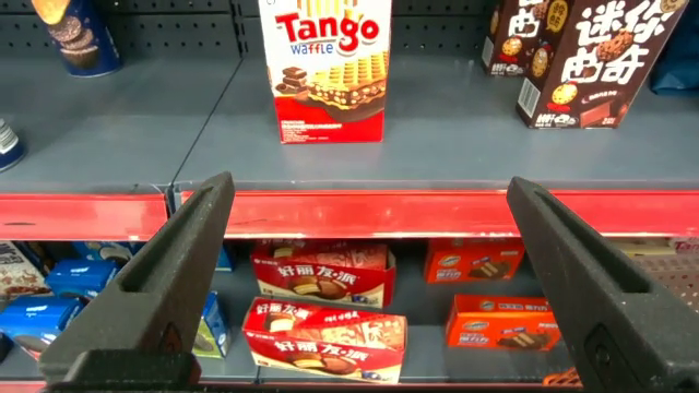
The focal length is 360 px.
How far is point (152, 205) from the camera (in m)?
0.265
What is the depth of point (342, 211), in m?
0.266
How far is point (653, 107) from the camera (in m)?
0.354
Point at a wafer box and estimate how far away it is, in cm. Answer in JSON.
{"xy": [326, 34], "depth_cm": 25.1}
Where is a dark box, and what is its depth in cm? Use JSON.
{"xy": [603, 36], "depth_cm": 26.9}
